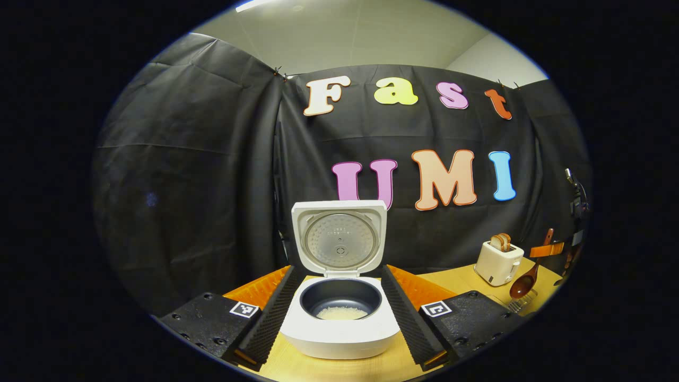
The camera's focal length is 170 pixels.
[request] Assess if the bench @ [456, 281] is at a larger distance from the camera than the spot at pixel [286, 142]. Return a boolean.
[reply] False
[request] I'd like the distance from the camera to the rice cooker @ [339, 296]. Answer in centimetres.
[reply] 42
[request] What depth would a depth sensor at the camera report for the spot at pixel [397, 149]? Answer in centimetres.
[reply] 73
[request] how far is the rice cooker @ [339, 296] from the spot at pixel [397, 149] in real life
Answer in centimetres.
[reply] 71
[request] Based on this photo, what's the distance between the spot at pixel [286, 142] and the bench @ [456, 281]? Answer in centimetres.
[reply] 108
